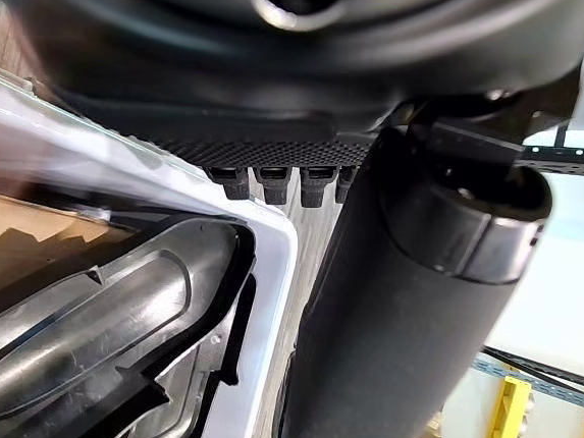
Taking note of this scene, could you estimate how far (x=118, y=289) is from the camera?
0.804 ft

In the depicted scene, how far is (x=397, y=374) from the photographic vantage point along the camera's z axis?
0.070 m

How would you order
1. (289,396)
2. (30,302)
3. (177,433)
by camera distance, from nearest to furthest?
(289,396)
(30,302)
(177,433)

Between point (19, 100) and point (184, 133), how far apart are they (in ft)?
0.458

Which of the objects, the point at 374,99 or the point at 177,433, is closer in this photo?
the point at 374,99

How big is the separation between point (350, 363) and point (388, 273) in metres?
0.026

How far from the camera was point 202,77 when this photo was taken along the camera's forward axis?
0.051 m

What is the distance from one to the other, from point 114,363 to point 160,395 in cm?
5.2

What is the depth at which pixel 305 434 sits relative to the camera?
3.39 inches

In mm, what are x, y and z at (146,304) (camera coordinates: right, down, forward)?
(-125, 74, 264)

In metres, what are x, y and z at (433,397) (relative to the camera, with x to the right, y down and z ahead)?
(0.034, 0.043, 0.072)

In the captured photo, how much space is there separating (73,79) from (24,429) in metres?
0.259

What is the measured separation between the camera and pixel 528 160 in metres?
0.509

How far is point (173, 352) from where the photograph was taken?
0.290m

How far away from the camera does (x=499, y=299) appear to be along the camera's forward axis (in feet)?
0.198

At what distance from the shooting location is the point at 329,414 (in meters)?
0.080

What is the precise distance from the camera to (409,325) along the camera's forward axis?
6.4cm

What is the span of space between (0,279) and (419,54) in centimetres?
27.4

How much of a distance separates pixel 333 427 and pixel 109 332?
0.734ft

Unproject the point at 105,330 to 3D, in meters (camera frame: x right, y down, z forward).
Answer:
(-0.144, 0.087, 0.238)

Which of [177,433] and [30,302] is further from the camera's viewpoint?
[177,433]

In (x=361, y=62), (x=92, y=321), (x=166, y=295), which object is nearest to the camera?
(x=361, y=62)

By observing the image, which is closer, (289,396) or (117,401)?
(289,396)
